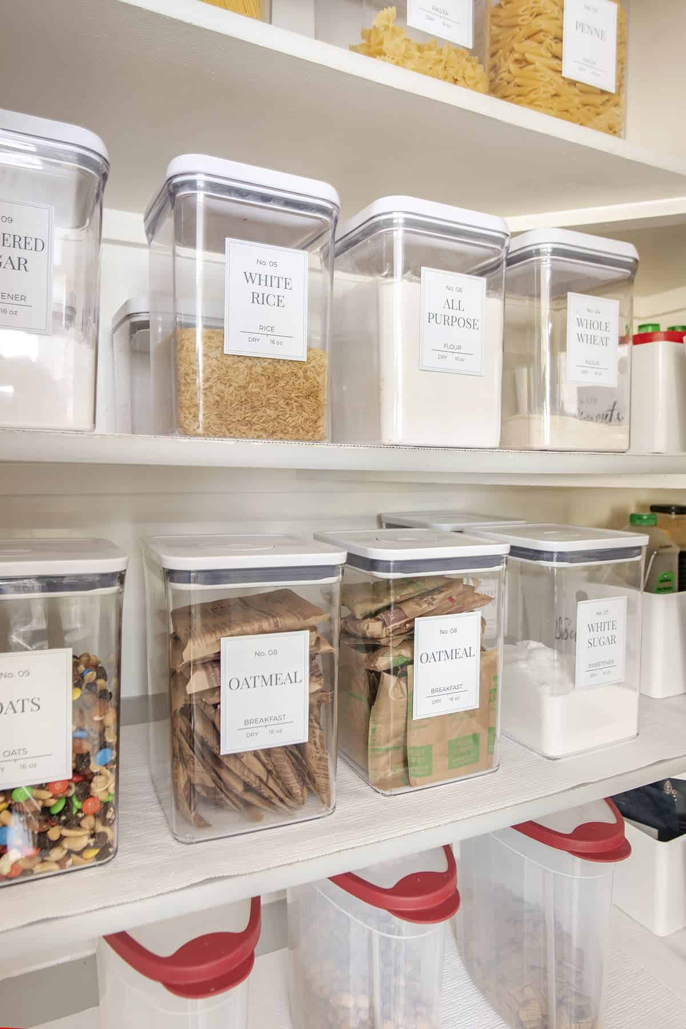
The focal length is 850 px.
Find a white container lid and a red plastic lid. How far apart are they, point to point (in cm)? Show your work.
White container lid: pixel (240, 551), depth ≈ 71.3 cm
Red plastic lid: pixel (196, 959), depth ≈ 67.5 cm
Gap across the image ≈ 32.5 cm
Depth gap = 71.3 - 67.5 = 3.8 cm
Straight-line distance = √(gap across the image² + depth gap²) = √(32.5² + 3.8²) = 32.7 cm
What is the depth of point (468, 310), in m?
0.767
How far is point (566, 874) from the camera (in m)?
0.850
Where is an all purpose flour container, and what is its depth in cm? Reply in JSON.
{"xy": [418, 324], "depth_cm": 74.4}
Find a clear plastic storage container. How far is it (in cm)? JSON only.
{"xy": [242, 679], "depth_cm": 68.3}
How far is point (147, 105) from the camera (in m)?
0.747
